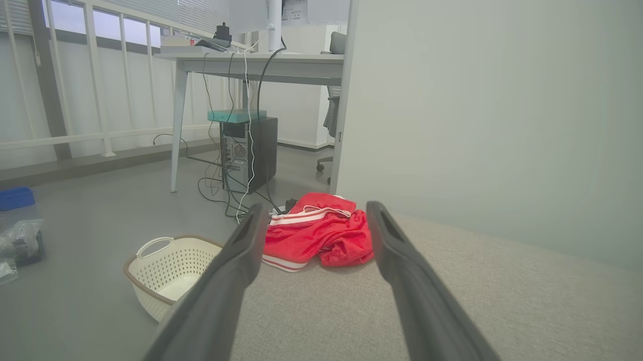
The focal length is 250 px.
* **the spot at pixel (x=104, y=42) depth from viewpoint:** 5.4 ft
* **depth to the spot at pixel (x=44, y=202):** 4.1 ft
* **nearer item, the spot at pixel (x=297, y=136) vs the spot at pixel (x=295, y=194):** the spot at pixel (x=295, y=194)
* **distance the spot at pixel (x=295, y=194) to the spot at pixel (x=44, y=202):** 4.5 ft
